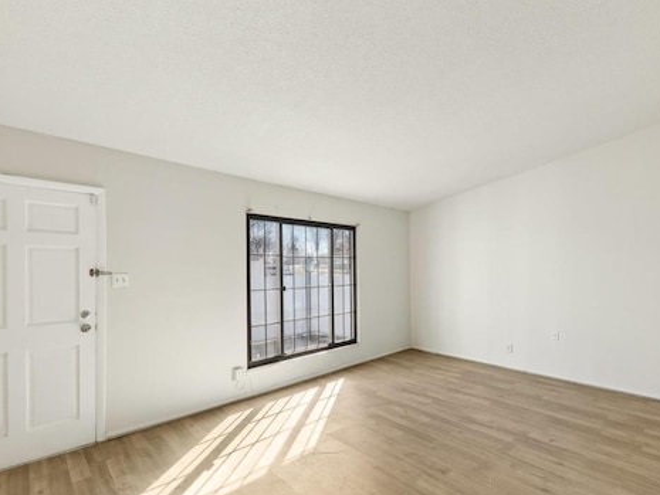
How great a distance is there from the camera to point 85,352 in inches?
118

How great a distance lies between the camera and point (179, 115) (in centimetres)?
283

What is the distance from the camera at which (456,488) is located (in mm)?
2171

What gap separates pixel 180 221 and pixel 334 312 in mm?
2480

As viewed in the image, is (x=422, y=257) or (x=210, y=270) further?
(x=422, y=257)

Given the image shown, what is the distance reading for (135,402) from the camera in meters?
3.21

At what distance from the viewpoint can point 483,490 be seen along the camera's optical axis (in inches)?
84.4

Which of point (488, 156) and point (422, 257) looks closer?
point (488, 156)

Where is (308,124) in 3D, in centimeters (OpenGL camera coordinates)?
(-17, 103, -308)

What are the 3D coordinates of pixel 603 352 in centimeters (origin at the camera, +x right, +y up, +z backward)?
(327, -125, -395)

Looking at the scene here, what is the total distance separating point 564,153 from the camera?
4.31 metres

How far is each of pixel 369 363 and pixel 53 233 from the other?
163 inches

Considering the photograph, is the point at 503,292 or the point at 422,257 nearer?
the point at 503,292

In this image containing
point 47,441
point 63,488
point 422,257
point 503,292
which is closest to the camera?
point 63,488

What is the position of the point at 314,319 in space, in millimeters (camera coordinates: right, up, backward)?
(-199, -1019, -4882)

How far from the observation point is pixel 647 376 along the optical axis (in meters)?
3.62

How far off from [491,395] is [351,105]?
11.1 feet

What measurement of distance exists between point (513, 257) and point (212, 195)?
13.2ft

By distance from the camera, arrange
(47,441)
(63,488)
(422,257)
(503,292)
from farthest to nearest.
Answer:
(422,257) → (503,292) → (47,441) → (63,488)

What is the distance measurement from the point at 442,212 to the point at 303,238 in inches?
97.8

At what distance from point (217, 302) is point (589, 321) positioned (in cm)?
437

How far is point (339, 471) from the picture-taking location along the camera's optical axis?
2.44 m

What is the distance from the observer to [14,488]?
7.85ft
